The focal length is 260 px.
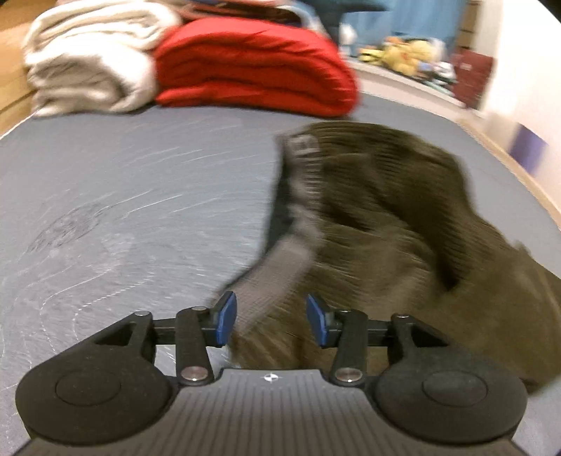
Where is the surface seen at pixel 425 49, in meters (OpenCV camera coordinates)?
(0.960, -1.172, 1.155)

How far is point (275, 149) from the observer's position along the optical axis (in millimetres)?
555

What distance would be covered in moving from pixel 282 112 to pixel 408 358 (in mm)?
791

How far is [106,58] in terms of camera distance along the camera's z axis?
0.53 m

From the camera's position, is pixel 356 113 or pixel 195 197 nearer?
pixel 195 197

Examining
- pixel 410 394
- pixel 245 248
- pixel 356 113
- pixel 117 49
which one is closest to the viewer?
pixel 410 394

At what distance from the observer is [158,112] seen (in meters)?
0.68

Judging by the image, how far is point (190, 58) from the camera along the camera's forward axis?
1.961ft

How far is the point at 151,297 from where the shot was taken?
0.27 meters

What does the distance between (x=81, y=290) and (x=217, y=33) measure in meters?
0.68

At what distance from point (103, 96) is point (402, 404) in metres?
0.93

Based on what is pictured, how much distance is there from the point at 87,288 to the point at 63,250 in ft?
0.29

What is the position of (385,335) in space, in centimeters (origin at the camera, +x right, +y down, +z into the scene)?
(4.5, 3.9, 9.4)

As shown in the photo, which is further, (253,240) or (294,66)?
(294,66)

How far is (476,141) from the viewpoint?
3.367 ft

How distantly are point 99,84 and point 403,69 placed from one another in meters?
1.58

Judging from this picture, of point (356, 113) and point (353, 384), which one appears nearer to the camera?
point (353, 384)

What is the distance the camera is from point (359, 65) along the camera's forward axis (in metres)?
1.16

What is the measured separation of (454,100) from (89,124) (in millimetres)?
1849

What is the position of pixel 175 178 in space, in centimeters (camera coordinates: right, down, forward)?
(-17.1, -10.4, 44.5)

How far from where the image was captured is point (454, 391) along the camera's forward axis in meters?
0.05

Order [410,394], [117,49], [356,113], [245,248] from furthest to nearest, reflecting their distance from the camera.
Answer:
[356,113] → [117,49] → [245,248] → [410,394]

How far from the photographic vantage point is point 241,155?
1.715 ft
